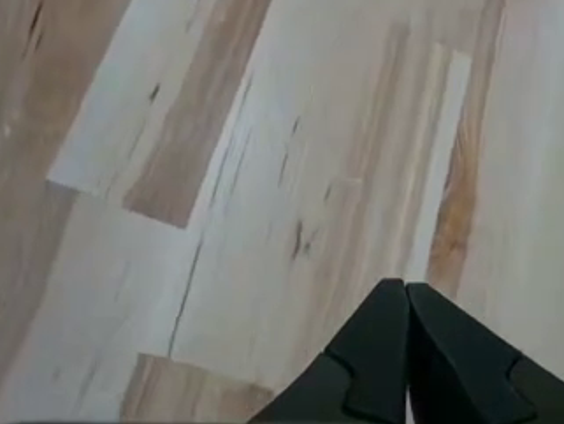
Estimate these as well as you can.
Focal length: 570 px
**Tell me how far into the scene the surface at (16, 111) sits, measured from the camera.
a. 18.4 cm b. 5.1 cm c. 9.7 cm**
a.

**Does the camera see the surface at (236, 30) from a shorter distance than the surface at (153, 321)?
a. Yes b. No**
b.

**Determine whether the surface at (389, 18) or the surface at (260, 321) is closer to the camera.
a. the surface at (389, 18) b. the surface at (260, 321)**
b.

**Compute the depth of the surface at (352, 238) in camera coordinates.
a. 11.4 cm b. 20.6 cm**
b.

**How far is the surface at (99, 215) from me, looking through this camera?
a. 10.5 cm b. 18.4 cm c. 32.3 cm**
b.

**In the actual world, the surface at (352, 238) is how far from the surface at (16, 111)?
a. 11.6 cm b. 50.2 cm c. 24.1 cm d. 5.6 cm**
a.

